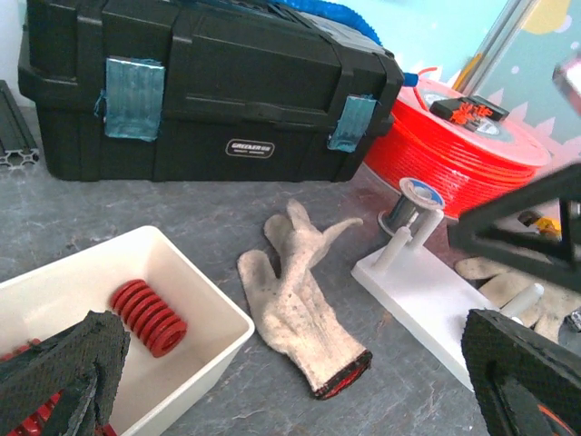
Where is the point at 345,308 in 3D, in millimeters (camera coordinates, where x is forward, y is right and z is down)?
(351, 49, 86)

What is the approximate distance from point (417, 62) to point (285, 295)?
61.9cm

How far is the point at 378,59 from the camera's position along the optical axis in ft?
1.416

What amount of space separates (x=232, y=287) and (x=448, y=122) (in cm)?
41.9

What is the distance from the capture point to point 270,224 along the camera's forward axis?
1.273ft

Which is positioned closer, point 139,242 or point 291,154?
point 139,242

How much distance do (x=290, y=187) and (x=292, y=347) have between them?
0.254 m

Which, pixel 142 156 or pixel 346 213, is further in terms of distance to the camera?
pixel 346 213

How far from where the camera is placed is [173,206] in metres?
0.386

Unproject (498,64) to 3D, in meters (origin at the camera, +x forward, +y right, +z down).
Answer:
(0.735, 0.426, -0.332)

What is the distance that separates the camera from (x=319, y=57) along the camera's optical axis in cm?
38.0

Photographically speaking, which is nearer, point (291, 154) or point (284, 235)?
point (284, 235)

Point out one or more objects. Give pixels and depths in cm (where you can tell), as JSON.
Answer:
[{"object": "white base plate", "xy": [427, 291], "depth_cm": 38.9}, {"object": "open white bin", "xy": [200, 363]}]

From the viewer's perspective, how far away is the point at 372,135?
1.569ft

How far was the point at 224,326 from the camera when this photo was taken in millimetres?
233

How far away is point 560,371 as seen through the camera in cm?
6.3

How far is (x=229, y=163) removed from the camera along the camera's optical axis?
16.76 inches

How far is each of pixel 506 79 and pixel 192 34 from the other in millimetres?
690
